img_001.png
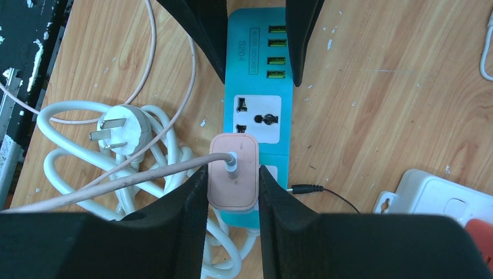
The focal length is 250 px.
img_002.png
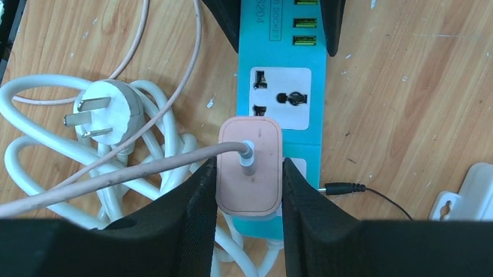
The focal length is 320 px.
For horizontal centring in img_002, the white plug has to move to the right.
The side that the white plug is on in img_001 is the left.
